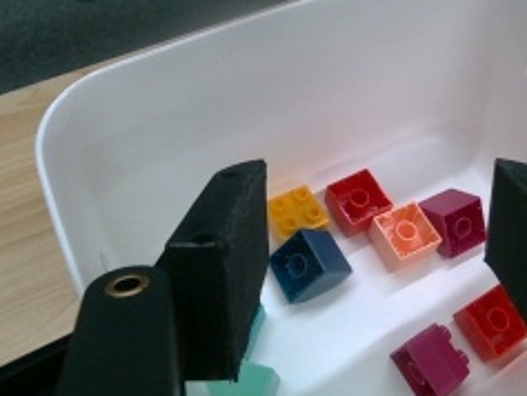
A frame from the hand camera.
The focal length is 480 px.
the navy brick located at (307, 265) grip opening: 4 cm
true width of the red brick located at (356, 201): 4 cm
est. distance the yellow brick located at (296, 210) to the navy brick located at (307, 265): 4 cm
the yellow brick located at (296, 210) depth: 30 cm
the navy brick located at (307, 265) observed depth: 28 cm
